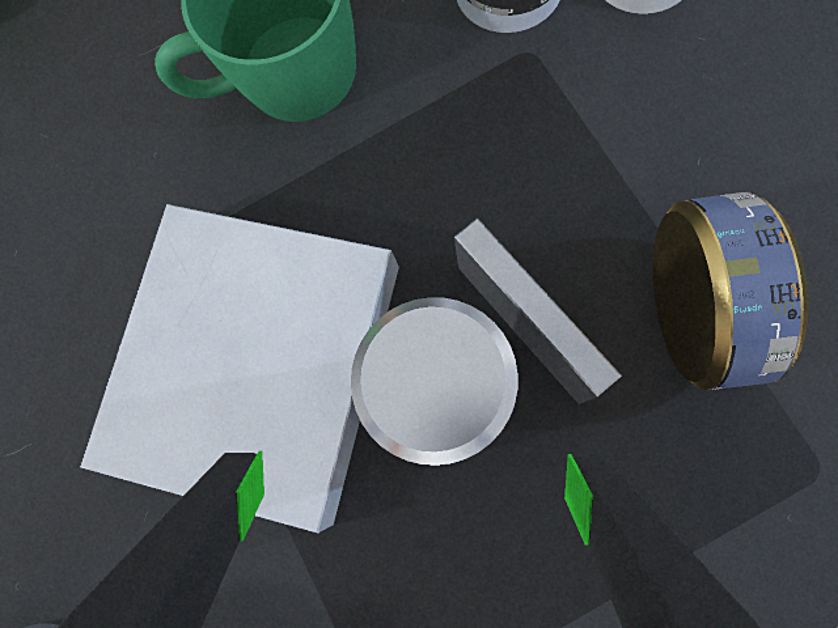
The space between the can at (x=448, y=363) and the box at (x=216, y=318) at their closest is 1.9 cm.
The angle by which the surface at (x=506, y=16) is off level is 89 deg.
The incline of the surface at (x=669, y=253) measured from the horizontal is 90 deg.
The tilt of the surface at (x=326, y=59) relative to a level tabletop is 86 deg.
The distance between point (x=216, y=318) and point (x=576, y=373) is 17.6 cm.
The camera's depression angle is 77 deg.
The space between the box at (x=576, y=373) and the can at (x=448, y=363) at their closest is 2.2 cm.
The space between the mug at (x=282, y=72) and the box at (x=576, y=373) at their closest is 11.5 cm.
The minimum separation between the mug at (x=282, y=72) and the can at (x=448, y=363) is 14.9 cm.
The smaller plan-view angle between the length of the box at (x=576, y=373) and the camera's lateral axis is 51 deg.
